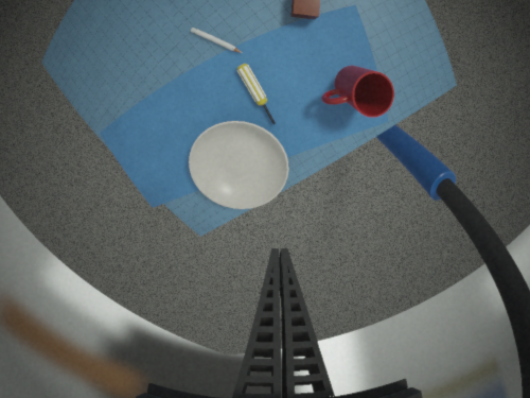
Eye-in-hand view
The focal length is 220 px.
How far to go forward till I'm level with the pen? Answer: 0.292 metres
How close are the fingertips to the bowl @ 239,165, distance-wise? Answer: 0.319 metres
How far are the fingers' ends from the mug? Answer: 0.346 metres
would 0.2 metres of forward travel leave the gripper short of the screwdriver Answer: Yep
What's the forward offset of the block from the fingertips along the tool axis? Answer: 0.262 metres
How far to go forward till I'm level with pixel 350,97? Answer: 0.215 metres
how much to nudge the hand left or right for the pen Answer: 0.097 metres left
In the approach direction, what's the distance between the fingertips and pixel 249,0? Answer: 0.301 metres
